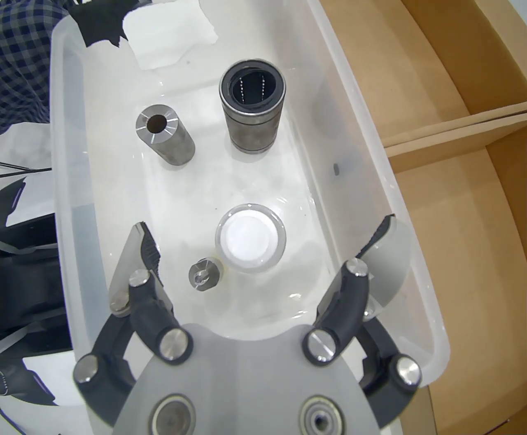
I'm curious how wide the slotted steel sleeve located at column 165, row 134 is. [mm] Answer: 34 millimetres.
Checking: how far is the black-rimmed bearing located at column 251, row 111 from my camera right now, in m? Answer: 0.147 metres.
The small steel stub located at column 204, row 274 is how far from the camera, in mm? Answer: 150 millimetres.
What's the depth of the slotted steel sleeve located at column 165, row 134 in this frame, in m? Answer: 0.166 metres.
